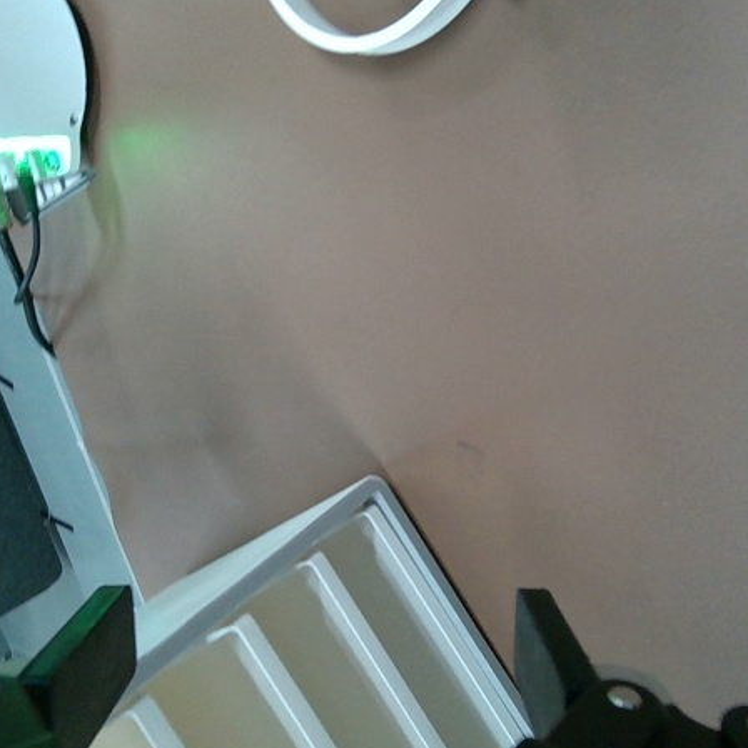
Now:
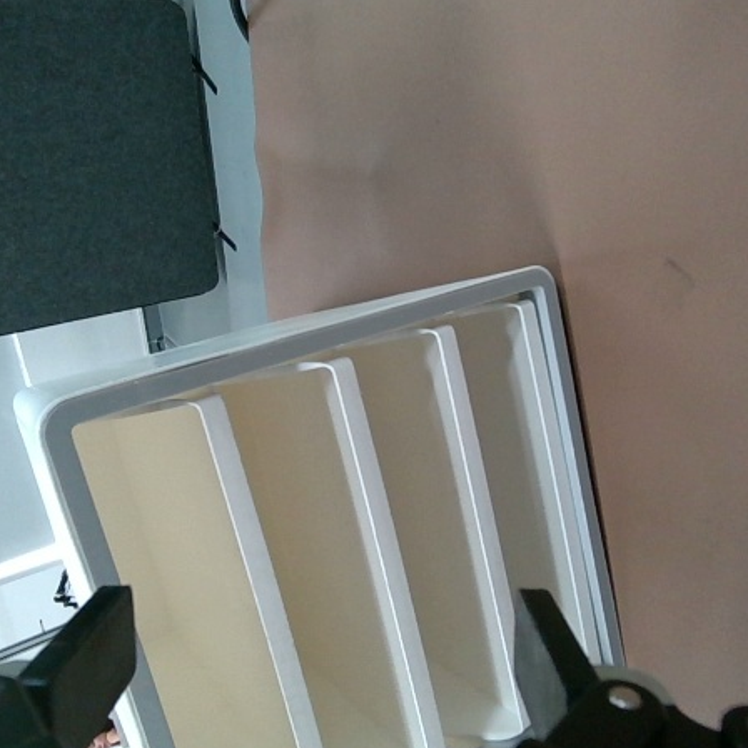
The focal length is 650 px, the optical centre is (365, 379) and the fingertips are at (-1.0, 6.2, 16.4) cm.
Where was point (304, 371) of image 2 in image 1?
[214, 641]
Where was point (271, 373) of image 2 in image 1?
[186, 655]
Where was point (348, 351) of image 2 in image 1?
[244, 608]
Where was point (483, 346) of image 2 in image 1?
[351, 556]
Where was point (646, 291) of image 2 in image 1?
[454, 468]
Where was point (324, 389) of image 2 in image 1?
[235, 650]
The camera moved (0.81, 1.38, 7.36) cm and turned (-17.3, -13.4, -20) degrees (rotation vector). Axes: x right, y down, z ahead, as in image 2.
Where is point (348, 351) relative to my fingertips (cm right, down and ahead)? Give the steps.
In image 1: (244, 608)
Lens distortion: small
Corrected for the turn = (244, 608) rotated by (17.3, 13.4, 20) degrees = (365, 378)
Disparity in y = 378 − 351 = 27 px
Pixels from centre = 378 − 379 = -1 px
Depth = (focal length × move down − pixels from centre × move ahead) / disparity = (650 × 1.38 − (-1) × 7.36) / 27 = (897 − (-7.36)) / 27 = 904.36 / 27 = 33.5 cm
Right of the camera = (x − centre x) × depth / focal length = (348 − 365) × 33.5 / 650 = -0.9 cm
Down from the camera = (y − centre y) × depth / focal length = (351 − 379) × 33.5 / 650 = -1.4 cm
Offset = (right, down, depth) − fingertips = (-0.9, -1.4, 33.5) − (-1.0, 6.2, 16.4) = (0.1, -7.6, 17.1) cm
Is that point where the fingertips would close? no
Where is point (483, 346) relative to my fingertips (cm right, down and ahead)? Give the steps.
In image 1: (351, 556)
Lens distortion: small
Corrected for the turn = (351, 556) rotated by (17.3, 13.4, 20) degrees = (476, 371)
Disparity in y = 371 − 346 = 25 px
Pixels from centre = 371 − 379 = -8 px
Depth = (focal length × move down − pixels from centre × move ahead) / disparity = (650 × 1.38 − (-8) × 7.36) / 25 = (897 − (-58.88)) / 25 = 955.88 / 25 = 38.2 cm
Right of the camera = (x − centre x) × depth / focal length = (483 − 365) × 38.2 / 650 = 6.9 cm
Down from the camera = (y − centre y) × depth / focal length = (346 − 379) × 38.2 / 650 = -1.9 cm
Offset = (right, down, depth) − fingertips = (6.9, -1.9, 38.2) − (-1.0, 6.2, 16.4) = (7.9, -8.1, 21.8) cm
Is that point where the fingertips would close? no
